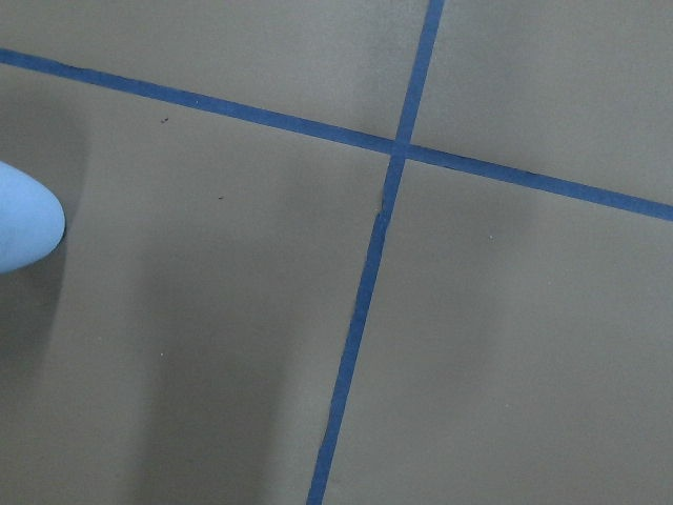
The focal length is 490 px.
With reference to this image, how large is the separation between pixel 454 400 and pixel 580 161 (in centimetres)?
18.2

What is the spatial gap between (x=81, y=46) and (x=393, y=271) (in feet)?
0.865

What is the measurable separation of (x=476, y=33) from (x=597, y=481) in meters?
0.313

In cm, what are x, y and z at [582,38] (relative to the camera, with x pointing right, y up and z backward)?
(16.6, 14.4, -32.9)

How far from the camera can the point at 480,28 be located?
330 millimetres

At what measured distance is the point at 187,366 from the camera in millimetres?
329

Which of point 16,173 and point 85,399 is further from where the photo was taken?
point 85,399

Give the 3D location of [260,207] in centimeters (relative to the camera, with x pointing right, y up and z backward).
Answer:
(-5.3, 2.9, -33.0)

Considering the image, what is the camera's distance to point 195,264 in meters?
0.330

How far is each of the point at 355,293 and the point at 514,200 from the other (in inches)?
4.88

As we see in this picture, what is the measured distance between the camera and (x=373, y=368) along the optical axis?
328 mm

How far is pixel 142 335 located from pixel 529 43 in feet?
1.078

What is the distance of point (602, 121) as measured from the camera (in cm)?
32.8

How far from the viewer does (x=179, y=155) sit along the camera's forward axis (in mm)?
331

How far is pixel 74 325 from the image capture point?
1.083ft

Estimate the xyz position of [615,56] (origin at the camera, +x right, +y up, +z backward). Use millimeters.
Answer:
(189, 132, -329)

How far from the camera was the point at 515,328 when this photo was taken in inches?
12.89

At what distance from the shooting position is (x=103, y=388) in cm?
32.9

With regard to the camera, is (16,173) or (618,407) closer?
(16,173)

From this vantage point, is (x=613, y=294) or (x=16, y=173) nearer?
(x=16, y=173)
